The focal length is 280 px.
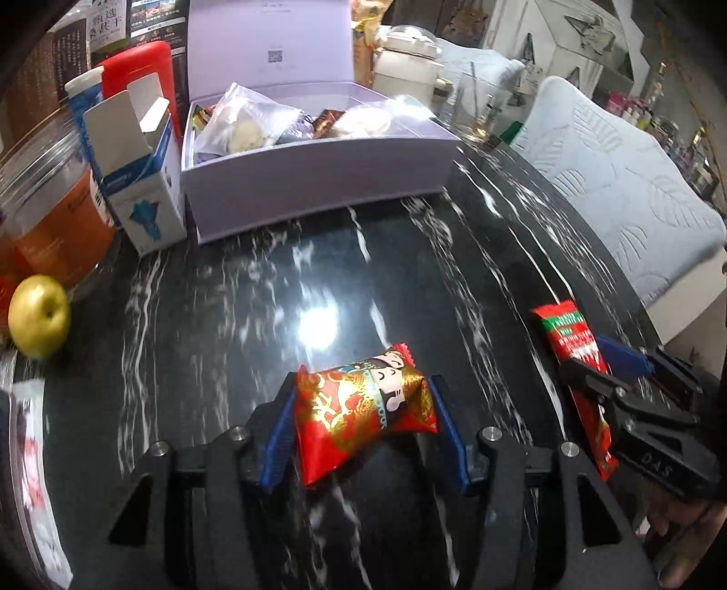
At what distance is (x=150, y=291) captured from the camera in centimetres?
14.2

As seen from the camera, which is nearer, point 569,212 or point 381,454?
point 381,454

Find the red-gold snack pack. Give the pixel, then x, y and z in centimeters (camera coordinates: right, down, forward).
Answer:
(364,411), at (0.1, 3.3, 8.5)

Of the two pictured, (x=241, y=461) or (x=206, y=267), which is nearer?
(x=241, y=461)

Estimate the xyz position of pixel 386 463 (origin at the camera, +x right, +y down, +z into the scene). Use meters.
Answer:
(0.011, 0.071, 0.112)

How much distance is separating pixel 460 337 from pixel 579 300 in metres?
0.14

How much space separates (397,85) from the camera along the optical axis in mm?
302

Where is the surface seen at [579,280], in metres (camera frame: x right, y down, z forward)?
(0.214, -0.026, 0.213)

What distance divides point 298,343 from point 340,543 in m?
0.10

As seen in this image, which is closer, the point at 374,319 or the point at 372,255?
the point at 374,319

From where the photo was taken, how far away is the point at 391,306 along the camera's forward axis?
6.38 inches

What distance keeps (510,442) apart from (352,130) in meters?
0.28

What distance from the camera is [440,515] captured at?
0.325 feet

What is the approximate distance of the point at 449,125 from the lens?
394 mm

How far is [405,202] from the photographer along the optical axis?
226 millimetres

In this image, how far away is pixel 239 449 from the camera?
0.213 ft

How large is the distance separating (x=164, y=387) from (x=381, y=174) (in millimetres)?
205

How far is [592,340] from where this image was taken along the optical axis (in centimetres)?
15.1
